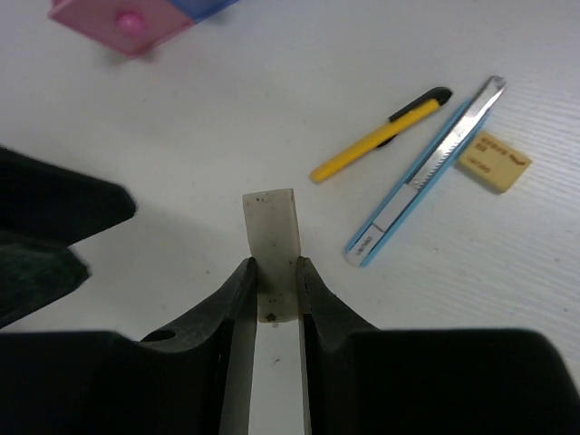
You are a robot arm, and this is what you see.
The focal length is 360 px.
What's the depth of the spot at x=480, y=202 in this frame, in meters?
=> The camera is 0.216 meters from the spot at x=480, y=202.
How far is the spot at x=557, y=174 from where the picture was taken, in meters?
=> It's roughly 0.201 meters from the lens.
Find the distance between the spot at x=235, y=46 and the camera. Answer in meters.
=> 0.282 meters from the camera.
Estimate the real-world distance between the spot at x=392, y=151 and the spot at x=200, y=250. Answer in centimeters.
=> That's roughly 16.8 centimeters.
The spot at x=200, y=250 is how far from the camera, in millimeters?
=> I'd estimate 295 millimeters.
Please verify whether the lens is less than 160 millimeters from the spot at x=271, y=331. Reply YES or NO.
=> NO
